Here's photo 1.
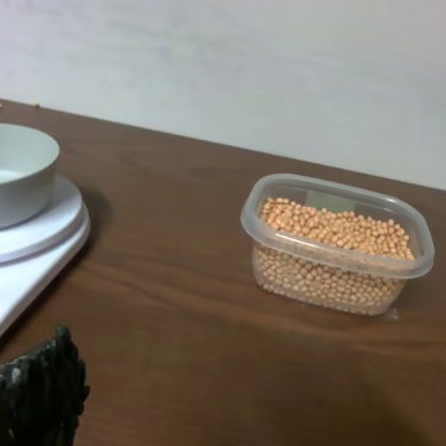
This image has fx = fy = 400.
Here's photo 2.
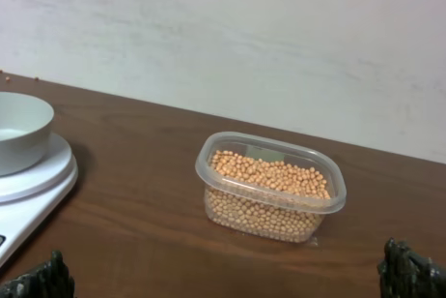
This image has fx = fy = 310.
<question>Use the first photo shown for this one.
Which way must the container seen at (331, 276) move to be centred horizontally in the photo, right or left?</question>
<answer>Left</answer>
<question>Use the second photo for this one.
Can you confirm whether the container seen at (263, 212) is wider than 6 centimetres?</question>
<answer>Yes</answer>
